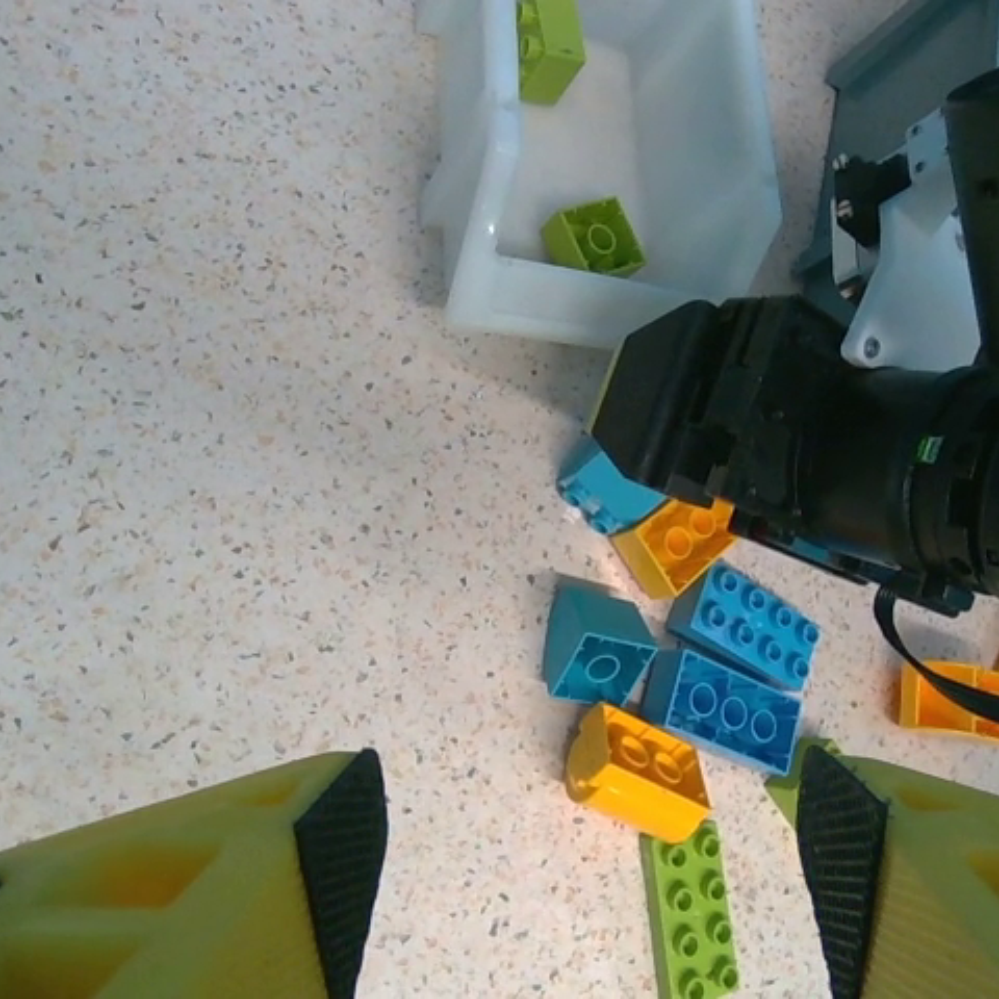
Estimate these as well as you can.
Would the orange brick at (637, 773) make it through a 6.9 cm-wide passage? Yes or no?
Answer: yes
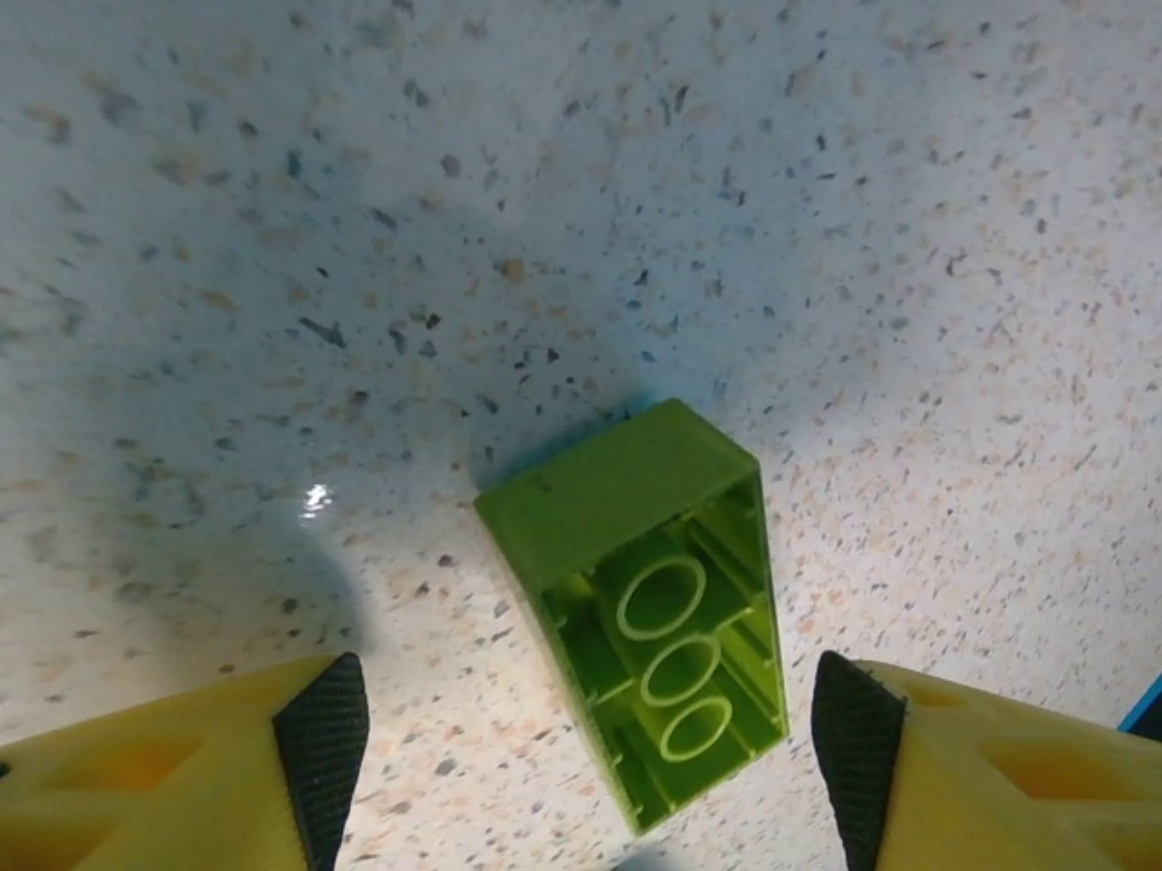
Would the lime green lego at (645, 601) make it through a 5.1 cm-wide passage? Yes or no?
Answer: yes
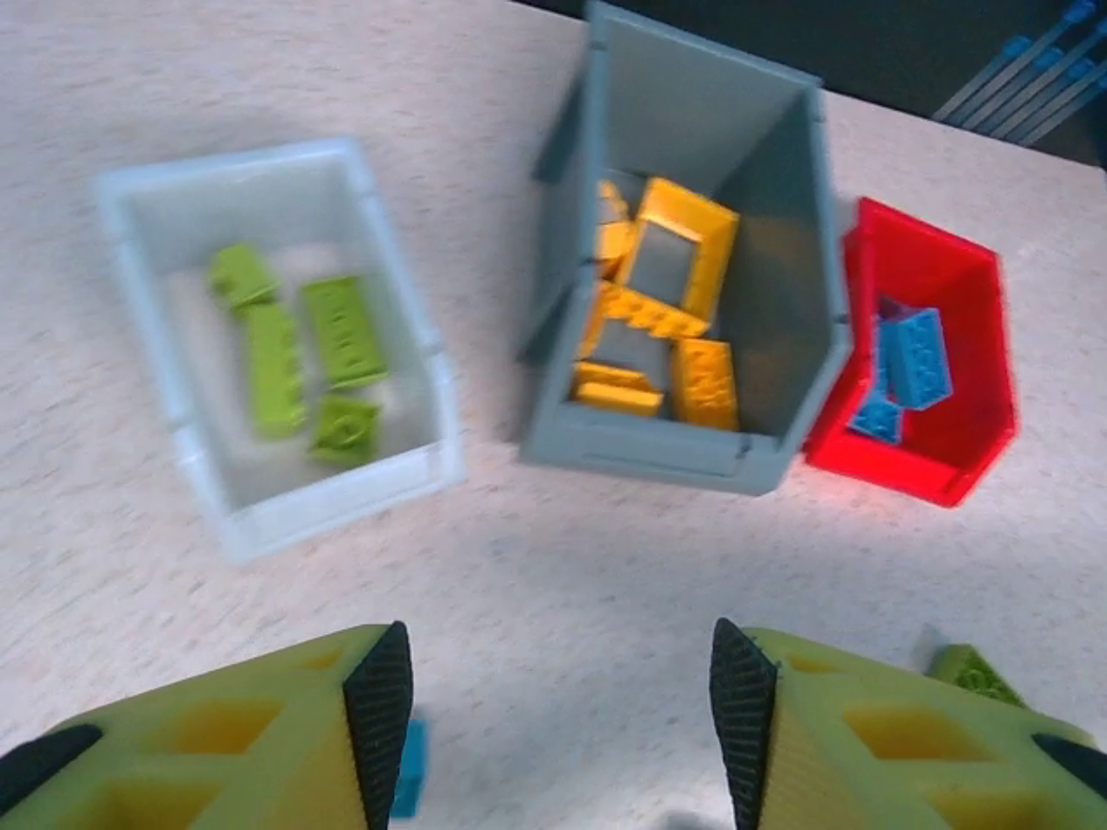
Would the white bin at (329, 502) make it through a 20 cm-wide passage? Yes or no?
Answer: yes
